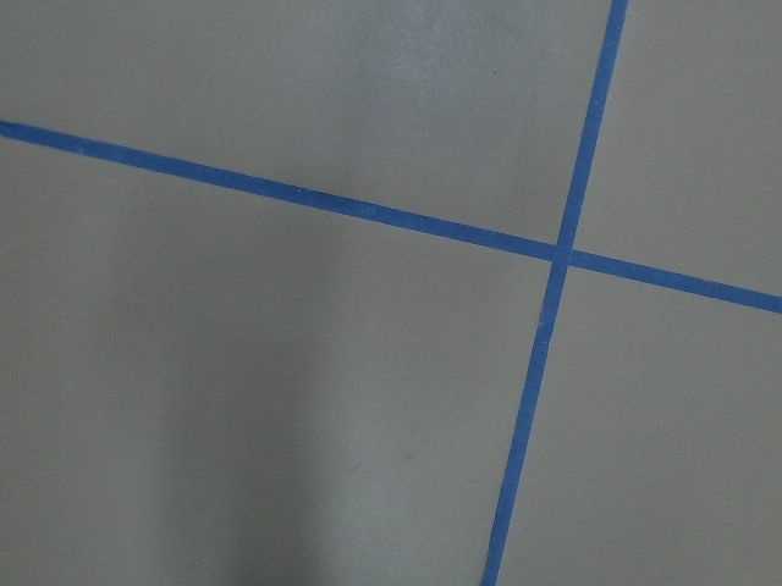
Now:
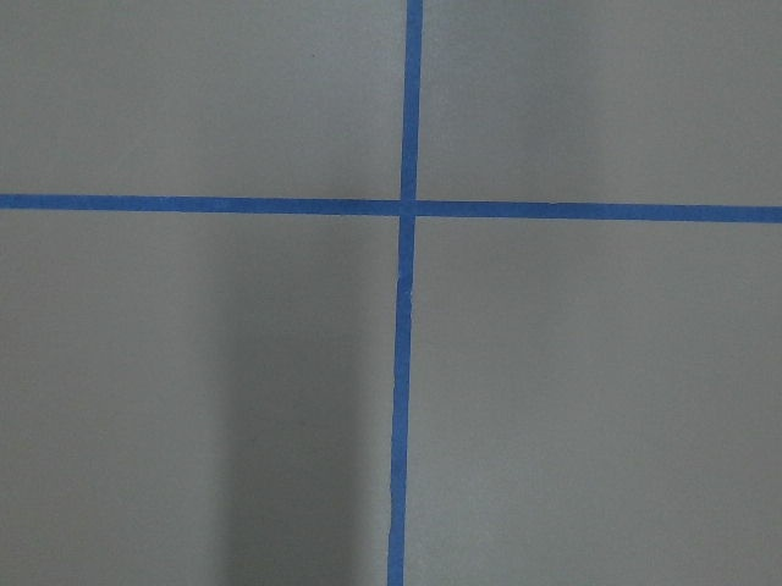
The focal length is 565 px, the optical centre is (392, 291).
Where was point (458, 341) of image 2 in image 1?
[586, 399]
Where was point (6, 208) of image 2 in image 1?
[120, 162]
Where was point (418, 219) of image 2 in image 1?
[569, 268]
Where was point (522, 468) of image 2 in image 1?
[622, 534]
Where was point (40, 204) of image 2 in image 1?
[162, 167]
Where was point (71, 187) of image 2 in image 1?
[202, 155]
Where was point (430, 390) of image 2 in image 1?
[548, 443]
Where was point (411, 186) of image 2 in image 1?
[570, 233]
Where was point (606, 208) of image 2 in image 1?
[751, 295]
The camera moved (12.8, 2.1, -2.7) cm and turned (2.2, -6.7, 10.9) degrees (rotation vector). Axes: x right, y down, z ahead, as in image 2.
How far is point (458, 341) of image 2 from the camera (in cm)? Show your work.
Match in image 1: (586, 399)
Lens distortion: small
Without the rotation = (586, 399) rotated by (-2.2, 6.7, -10.9) degrees = (685, 380)
Shift in x = 685 − 458 = 227 px
Pixels from centre = 685 − 392 = 293 px
Depth = (focal length × move right − pixels from centre × move ahead) ÷ shift = (565 × 12.8 − 293 × (-2.7)) ÷ 227 = (7232 − (-791.1)) ÷ 227 = 8023.1 ÷ 227 = 35.3 cm
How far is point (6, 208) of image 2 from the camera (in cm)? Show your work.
Match in image 1: (120, 162)
Lens distortion: small
Without the rotation = (120, 162) rotated by (-2.2, 6.7, -10.9) degrees = (182, 235)
Shift in x = 182 − 6 = 176 px
Pixels from centre = 182 − 392 = -210 px
Depth = (focal length × move right − pixels from centre × move ahead) ÷ shift = (565 × 12.8 − (-210) × (-2.7)) ÷ 176 = (7232 − 567) ÷ 176 = 6665 ÷ 176 = 37.9 cm
